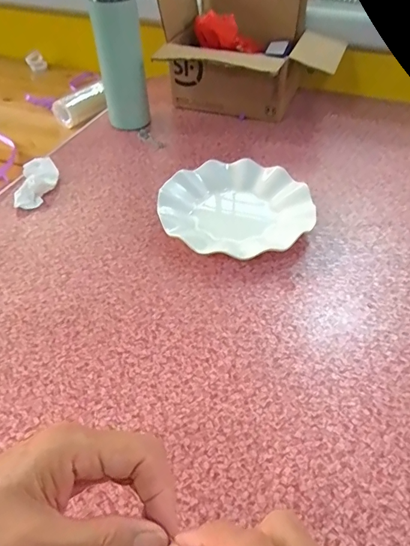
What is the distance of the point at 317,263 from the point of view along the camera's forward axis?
459 millimetres

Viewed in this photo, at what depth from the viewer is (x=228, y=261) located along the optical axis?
1.516 ft

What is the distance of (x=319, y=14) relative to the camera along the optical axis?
27.11 inches

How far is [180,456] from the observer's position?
1.045 ft

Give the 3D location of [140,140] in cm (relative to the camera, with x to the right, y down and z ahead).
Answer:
(-10.0, -20.6, 64.8)

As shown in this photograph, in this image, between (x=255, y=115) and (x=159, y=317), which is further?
(x=255, y=115)

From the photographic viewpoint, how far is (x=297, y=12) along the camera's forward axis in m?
0.678

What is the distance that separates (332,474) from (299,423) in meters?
0.044

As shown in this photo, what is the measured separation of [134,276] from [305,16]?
1.779 ft

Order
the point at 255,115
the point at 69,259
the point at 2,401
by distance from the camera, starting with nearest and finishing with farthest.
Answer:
1. the point at 2,401
2. the point at 69,259
3. the point at 255,115

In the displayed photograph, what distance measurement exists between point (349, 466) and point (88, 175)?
0.479 metres

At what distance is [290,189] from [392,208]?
0.437 feet

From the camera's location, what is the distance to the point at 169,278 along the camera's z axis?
0.447 meters

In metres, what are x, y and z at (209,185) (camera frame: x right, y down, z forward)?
(0.006, -0.115, 0.543)

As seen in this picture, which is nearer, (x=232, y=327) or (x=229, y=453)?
(x=229, y=453)

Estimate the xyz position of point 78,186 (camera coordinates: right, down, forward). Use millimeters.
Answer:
(-171, -117, 569)

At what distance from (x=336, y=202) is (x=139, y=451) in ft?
1.366

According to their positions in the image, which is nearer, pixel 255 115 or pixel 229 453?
pixel 229 453

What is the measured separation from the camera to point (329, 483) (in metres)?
0.302

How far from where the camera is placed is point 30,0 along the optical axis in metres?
0.900

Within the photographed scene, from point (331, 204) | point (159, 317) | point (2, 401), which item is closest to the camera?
point (2, 401)

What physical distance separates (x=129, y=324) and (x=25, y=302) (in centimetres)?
11.2

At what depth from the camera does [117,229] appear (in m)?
0.503
